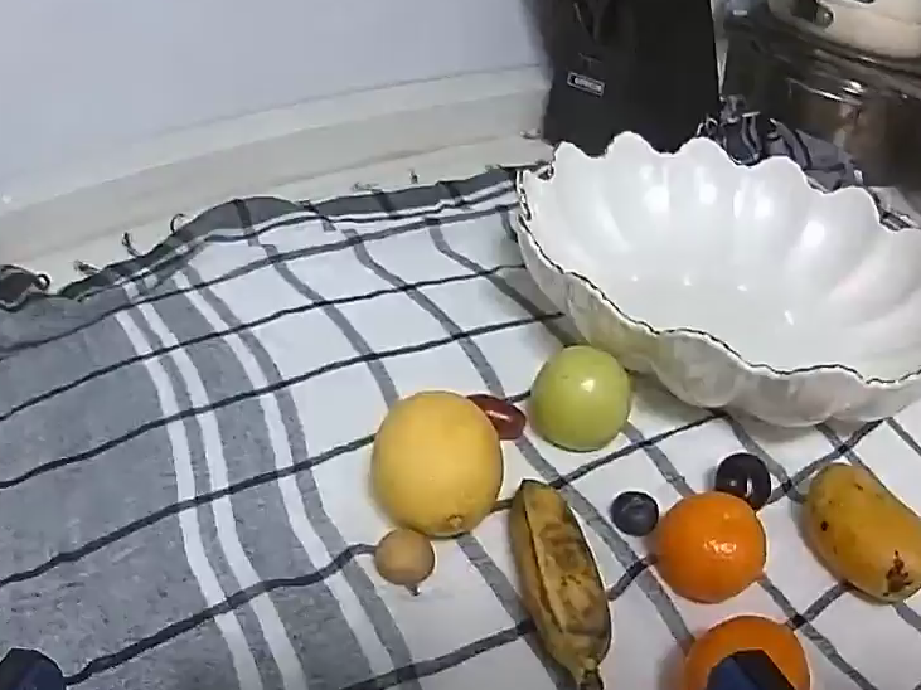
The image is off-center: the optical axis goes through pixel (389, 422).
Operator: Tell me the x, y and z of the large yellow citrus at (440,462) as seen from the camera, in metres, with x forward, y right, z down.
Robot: (0.299, 0.021, 0.011)
